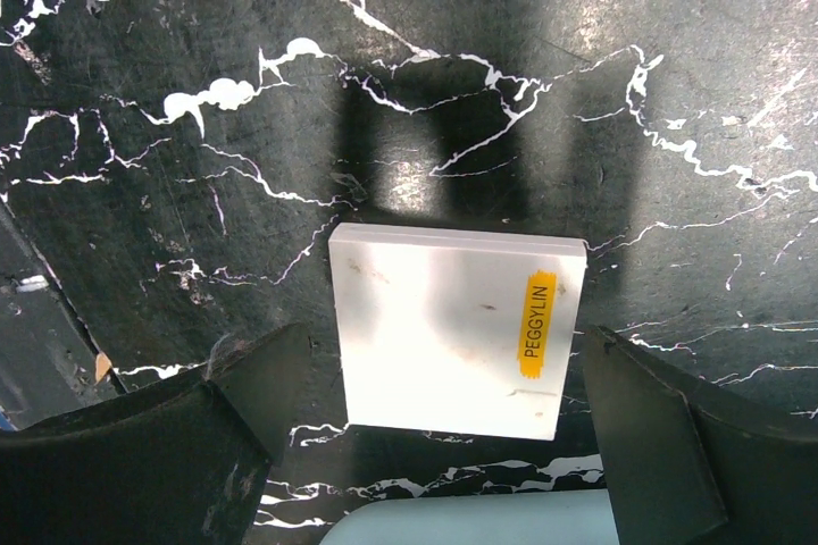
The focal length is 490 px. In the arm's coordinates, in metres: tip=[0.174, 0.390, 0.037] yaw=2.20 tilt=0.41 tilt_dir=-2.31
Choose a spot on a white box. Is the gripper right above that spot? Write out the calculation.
White box: pixel (458, 300)
Going straight down, the gripper lands at: (444, 322)
Error right in the picture ≈ 0.004 m
Error up in the picture ≈ 0.008 m
Picture right, in the arm's axes = (cos(yaw), sin(yaw)) = (cos(2.20), sin(2.20)) = (-0.589, 0.808)
Picture up, in the arm's axes = (-sin(yaw), cos(yaw)) = (-0.808, -0.589)
Move = error right * picture right + error up * picture up = 0.004 * (-0.589, 0.808) + 0.008 * (-0.808, -0.589) = (-0.009, -0.001) m
Target = tip + move = (0.174, 0.390) + (-0.009, -0.001) = (0.165, 0.389) m
Distance to move = sqrt((-0.009)^2 + (-0.001)^2) = 0.009 m
Lined up (within 0.02 m)? 0.009 < 0.02, so yes
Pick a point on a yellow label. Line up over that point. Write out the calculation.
Yellow label: pixel (542, 283)
Going straight down, the gripper lands at: (444, 322)
Error right in the picture ≈ 0.030 m
Error up in the picture ≈ 0.015 m
Picture right, in the arm's axes = (cos(yaw), sin(yaw)) = (cos(2.20), sin(2.20)) = (-0.589, 0.808)
Picture up, in the arm's axes = (-sin(yaw), cos(yaw)) = (-0.808, -0.589)
Move = error right * picture right + error up * picture up = 0.030 * (-0.589, 0.808) + 0.015 * (-0.808, -0.589) = (-0.030, 0.015) m
Target = tip + move = (0.174, 0.390) + (-0.030, 0.015) = (0.144, 0.405) m
Distance to move = sqrt((-0.030)^2 + 0.015^2) = 0.034 m
Lined up to begin with (within 0.02 m)? 0.034 >= 0.02, so no
